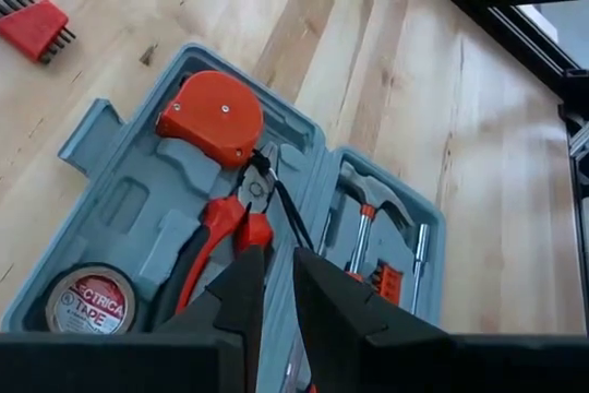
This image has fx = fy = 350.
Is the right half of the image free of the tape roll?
yes
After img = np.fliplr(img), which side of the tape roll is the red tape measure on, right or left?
left
